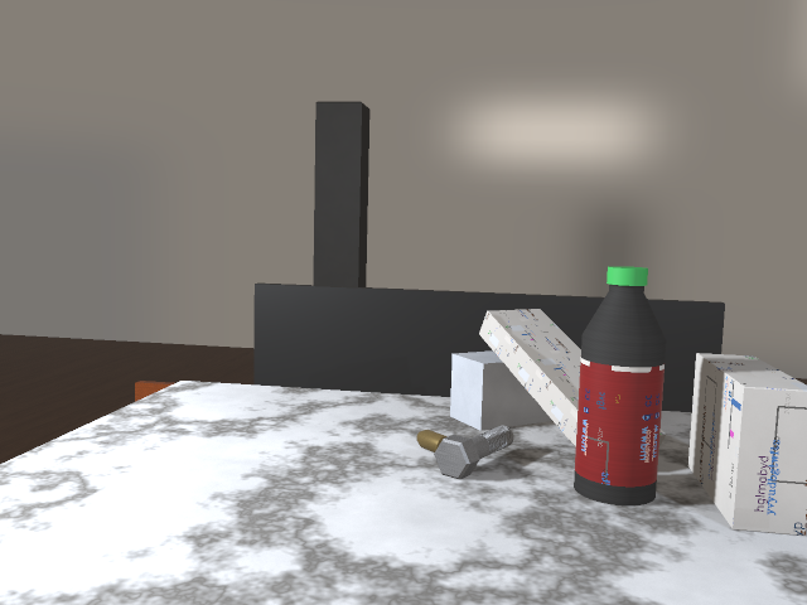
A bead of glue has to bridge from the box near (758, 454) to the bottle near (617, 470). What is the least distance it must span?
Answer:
42 millimetres
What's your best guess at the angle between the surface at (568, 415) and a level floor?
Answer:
90°
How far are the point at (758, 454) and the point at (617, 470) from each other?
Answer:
98 millimetres
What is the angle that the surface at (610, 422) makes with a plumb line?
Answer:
0°
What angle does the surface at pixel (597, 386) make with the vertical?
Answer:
0°
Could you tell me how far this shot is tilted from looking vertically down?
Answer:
84°
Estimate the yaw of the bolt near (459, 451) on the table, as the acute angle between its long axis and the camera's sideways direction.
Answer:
53°
